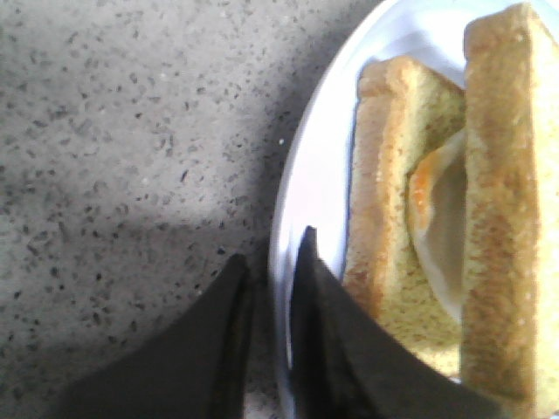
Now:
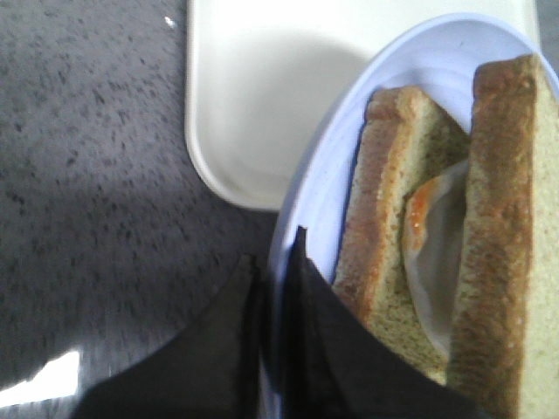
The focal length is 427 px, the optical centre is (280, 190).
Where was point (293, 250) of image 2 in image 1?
on the gripper
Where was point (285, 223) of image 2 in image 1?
moved
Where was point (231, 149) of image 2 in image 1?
out of view
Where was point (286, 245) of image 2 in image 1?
moved
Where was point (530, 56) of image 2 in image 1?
moved
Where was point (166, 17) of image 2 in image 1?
out of view
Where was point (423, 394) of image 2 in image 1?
on the gripper
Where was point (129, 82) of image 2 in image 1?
out of view
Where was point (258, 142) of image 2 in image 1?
out of view
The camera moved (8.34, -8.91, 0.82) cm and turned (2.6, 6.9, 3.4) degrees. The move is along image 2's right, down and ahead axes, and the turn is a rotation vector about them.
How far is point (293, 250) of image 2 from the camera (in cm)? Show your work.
Same point in image 1: it moves with the camera, so can't triangulate
Depth ~ 11.8 cm
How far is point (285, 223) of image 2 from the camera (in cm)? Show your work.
Same point in image 1: it moved, so can't triangulate
Depth ~ 11.9 cm
